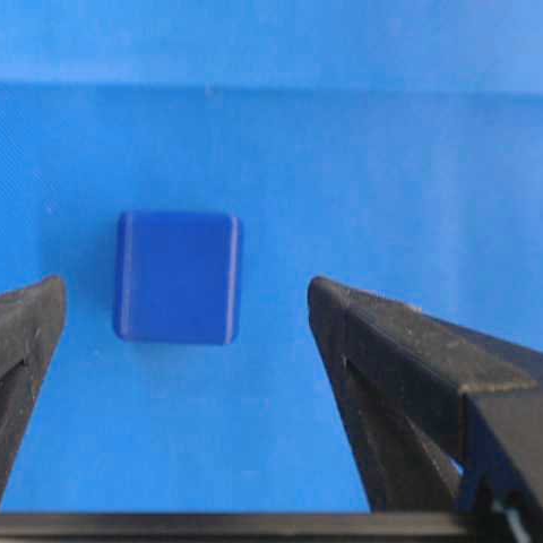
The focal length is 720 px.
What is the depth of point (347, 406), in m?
0.139
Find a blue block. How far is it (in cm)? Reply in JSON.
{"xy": [175, 277], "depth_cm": 22.1}
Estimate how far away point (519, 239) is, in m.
0.263
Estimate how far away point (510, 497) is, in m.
0.085
